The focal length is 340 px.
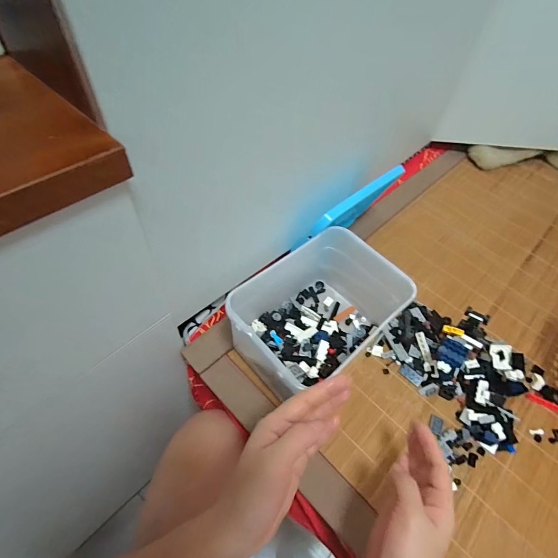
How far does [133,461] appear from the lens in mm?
511

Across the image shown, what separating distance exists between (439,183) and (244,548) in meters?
0.776

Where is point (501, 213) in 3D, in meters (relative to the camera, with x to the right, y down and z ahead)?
(0.485, -0.144, 0.734)

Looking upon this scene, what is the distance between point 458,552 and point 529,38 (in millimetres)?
925

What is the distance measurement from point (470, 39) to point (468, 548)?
0.870 meters

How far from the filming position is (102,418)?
1.420 ft

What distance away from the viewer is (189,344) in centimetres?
48.2

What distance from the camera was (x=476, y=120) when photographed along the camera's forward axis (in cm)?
80.9

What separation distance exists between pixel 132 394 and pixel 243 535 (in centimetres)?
26.7

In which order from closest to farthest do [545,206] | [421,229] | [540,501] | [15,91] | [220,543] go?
1. [220,543]
2. [15,91]
3. [540,501]
4. [421,229]
5. [545,206]

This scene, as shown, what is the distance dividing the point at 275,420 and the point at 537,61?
3.052 ft

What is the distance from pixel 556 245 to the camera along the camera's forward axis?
677mm

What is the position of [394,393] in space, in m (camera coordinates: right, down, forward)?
(0.161, 0.159, 0.466)

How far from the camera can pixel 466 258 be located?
638 millimetres

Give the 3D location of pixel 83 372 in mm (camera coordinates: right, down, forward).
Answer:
(-213, 102, 367)

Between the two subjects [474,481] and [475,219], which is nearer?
[474,481]

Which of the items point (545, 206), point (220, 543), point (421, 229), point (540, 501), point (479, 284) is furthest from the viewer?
point (545, 206)

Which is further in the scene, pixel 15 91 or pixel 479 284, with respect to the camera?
pixel 479 284

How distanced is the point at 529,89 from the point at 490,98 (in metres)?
0.082

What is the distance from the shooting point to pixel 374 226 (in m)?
0.657

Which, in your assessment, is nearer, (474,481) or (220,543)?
(220,543)

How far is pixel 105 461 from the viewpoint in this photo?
1.550ft

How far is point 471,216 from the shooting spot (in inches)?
28.04
